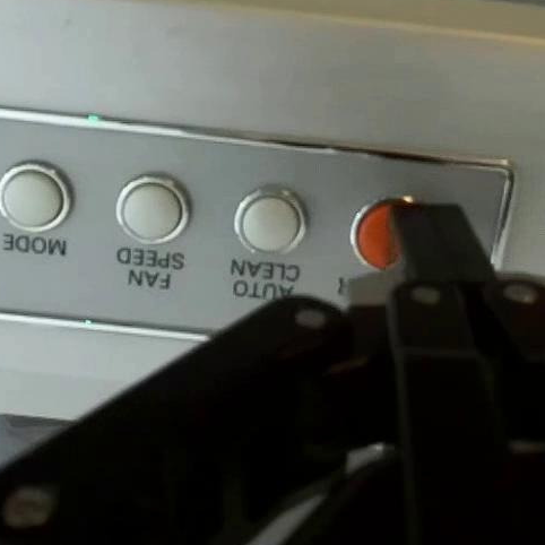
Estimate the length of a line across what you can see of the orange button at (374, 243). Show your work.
Real span ≈ 1.5 cm
Edge pixels: (370, 266), (384, 202)
Apparent span = √((384 - 370)² + (266 - 202)²) = 66 px
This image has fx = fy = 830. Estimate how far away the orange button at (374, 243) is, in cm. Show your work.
Distance = focal length · real span / apparent span = 830 · 1.5 / 66 = 18.9 cm
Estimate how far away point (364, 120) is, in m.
0.17
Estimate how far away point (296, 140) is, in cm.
17.6
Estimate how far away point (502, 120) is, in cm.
17.5
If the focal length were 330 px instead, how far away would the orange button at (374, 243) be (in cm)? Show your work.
Distance = focal length · real span / apparent span = 330 · 1.5 / 66 = 7.5 cm
